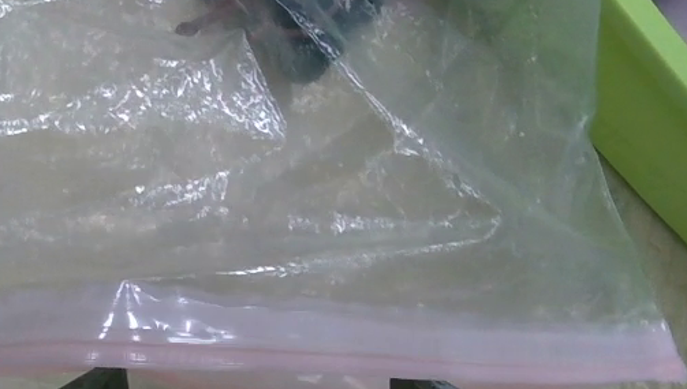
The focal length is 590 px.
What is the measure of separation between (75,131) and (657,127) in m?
0.182

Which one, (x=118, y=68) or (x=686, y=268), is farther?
(x=686, y=268)

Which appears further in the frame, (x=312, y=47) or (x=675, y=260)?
(x=675, y=260)

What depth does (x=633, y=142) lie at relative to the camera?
8.61 inches

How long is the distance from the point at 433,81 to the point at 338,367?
0.440ft

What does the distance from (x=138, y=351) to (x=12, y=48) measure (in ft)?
0.412

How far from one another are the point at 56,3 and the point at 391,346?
0.157 metres

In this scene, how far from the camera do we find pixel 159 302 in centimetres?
11.3

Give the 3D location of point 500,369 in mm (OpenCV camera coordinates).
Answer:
(35, 40, 138)

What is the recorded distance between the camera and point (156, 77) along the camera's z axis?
0.193 m

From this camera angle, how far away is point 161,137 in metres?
0.189

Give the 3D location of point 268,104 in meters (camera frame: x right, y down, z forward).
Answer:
(-0.027, -0.031, 0.205)

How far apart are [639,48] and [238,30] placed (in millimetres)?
121

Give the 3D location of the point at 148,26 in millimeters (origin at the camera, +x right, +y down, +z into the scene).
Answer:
(-67, -58, 199)

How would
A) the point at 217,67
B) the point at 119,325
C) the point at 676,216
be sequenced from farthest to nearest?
1. the point at 676,216
2. the point at 217,67
3. the point at 119,325

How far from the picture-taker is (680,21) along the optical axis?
239 millimetres

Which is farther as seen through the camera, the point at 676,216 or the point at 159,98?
the point at 676,216

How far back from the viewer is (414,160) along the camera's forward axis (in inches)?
8.46

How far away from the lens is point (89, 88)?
7.33 inches

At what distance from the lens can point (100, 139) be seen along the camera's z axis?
0.183 metres

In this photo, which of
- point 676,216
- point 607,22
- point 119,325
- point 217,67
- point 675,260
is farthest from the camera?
point 675,260

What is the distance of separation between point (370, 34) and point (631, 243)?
13.7 cm

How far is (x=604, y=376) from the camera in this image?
0.154 meters
